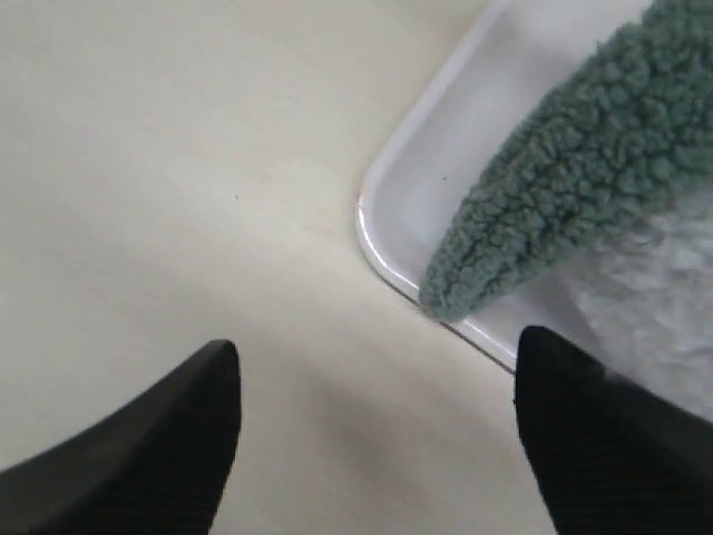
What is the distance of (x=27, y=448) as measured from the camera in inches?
8.12

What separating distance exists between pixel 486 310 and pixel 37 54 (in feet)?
0.70

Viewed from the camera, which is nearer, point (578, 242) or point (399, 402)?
point (578, 242)

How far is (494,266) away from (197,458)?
3.84 inches

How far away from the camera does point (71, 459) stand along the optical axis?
70mm

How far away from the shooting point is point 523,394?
113 mm

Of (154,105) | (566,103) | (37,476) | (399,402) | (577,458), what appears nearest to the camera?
(37,476)

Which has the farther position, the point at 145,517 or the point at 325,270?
the point at 325,270

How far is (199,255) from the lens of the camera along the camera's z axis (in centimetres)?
21.7

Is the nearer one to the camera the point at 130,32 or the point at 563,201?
the point at 563,201

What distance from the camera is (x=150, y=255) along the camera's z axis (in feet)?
0.71

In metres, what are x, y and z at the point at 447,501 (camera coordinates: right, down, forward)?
(0.033, 0.091, 0.198)

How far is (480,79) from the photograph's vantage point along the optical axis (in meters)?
0.22

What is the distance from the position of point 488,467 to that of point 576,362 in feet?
0.38

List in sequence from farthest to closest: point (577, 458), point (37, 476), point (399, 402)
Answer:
point (399, 402), point (577, 458), point (37, 476)

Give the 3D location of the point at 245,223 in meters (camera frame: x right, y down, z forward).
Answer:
(-0.044, -0.009, 0.218)

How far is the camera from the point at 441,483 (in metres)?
0.20

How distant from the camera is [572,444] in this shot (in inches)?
3.60

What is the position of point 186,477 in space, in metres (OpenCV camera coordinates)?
(-0.027, 0.037, 0.088)

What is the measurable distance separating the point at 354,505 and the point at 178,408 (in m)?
0.14

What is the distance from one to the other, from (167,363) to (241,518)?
2.45 inches

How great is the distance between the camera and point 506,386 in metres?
0.20

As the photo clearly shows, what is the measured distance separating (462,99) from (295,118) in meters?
0.07
